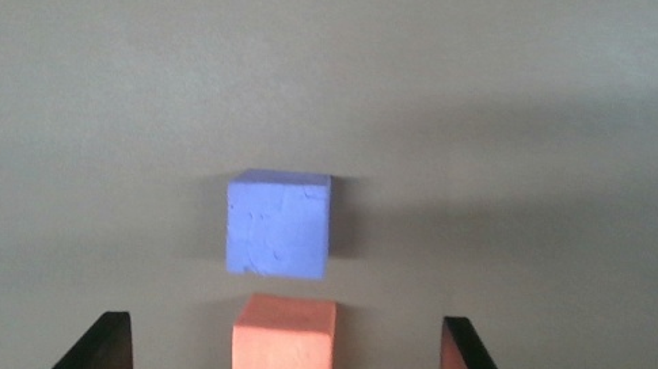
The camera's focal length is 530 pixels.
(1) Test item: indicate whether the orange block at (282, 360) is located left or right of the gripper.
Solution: Should be left.
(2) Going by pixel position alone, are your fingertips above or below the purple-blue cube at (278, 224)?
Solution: In the picture, the fingertips are below the purple-blue cube at (278, 224).
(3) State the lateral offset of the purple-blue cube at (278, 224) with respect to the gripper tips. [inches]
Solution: Looks like 0.6in left.
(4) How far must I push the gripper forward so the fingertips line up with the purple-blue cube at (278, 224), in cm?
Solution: 16.4cm.
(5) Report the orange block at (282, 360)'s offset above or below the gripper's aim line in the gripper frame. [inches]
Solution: Shift 3.5in down.
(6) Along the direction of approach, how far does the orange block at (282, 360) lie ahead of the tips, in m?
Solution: Roughly 0.164m ahead of the tips.
